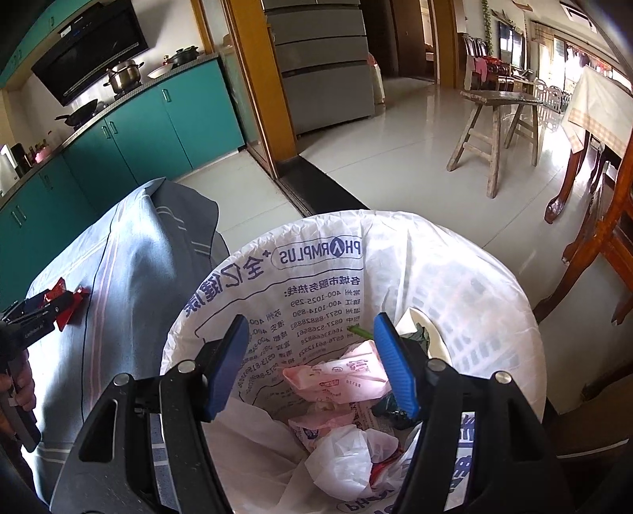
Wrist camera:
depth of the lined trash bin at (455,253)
17.8 centimeters.

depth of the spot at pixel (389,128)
151.8 centimeters.

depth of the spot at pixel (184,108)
121.7 centimeters.

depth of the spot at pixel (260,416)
19.3 centimeters.

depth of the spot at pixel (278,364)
25.7 centimeters.

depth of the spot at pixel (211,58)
106.6 centimeters.

